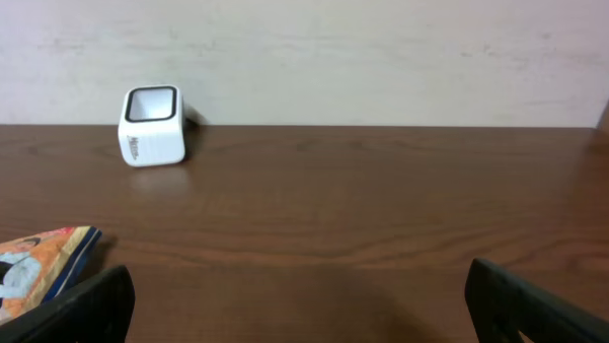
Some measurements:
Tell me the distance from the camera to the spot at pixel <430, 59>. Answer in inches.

approximately 22 inches

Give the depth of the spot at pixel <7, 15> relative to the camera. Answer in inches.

approximately 20 inches

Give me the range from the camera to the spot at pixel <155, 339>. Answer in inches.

approximately 10 inches

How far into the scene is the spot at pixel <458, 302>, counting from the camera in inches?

approximately 11 inches

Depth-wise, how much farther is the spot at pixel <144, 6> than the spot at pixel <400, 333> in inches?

approximately 10 inches

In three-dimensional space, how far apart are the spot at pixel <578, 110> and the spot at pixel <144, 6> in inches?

approximately 30 inches

